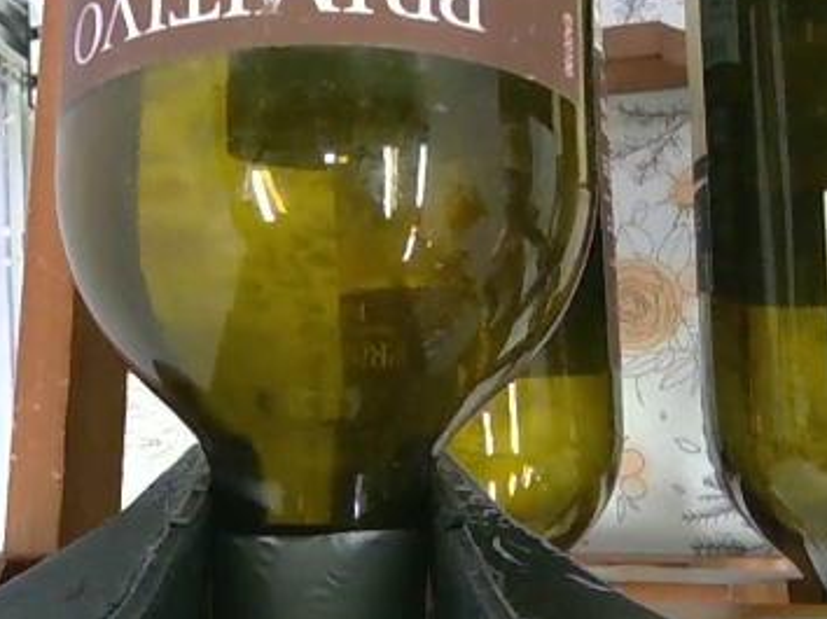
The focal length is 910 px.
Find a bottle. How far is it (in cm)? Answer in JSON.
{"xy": [323, 155], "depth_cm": 9.7}
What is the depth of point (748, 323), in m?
0.203
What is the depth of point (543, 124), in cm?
10.6
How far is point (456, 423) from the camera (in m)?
0.118
